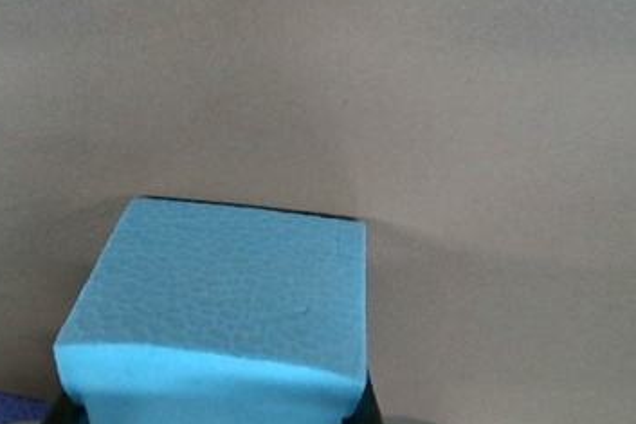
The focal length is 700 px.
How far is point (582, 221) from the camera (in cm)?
17.2
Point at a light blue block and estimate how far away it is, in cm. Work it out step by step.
Position in the image: (213, 341)
Edges: (60, 377), (364, 377)
Span in pixels = 364 - 60 = 304 px
Actual span ≈ 5.5 cm
Distance from the camera = focal length * actual span / span in pixels = 700 * 5.5 / 304 = 12.7 cm
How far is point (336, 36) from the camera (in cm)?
16.3
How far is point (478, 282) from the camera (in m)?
0.179
